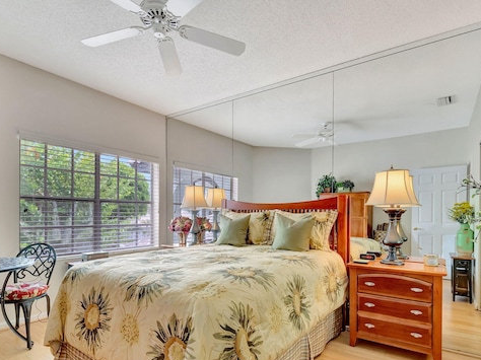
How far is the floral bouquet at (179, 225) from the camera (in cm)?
418.4
